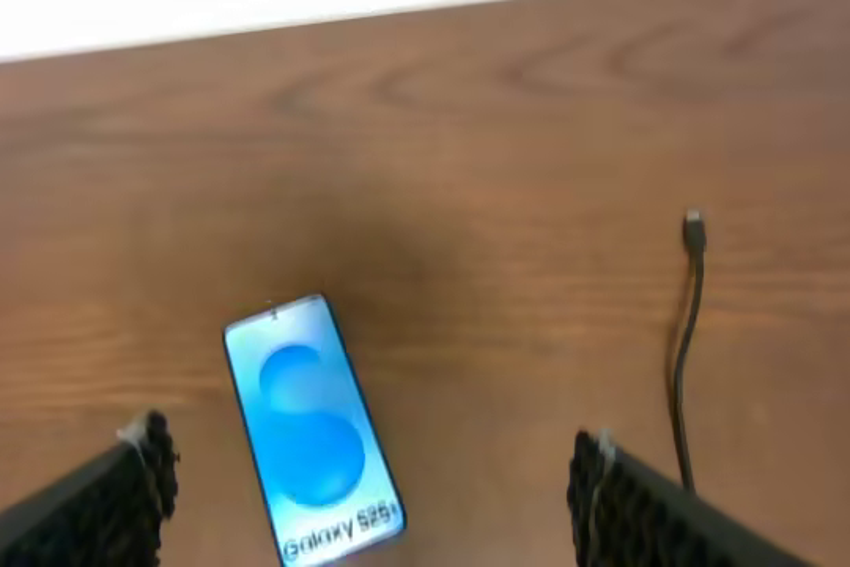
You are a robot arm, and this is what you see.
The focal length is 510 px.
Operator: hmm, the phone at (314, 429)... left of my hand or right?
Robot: left
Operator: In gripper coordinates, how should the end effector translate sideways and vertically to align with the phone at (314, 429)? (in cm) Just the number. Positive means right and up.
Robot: [-3.7, -14.3]
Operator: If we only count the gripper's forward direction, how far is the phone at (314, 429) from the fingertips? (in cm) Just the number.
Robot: 16.8
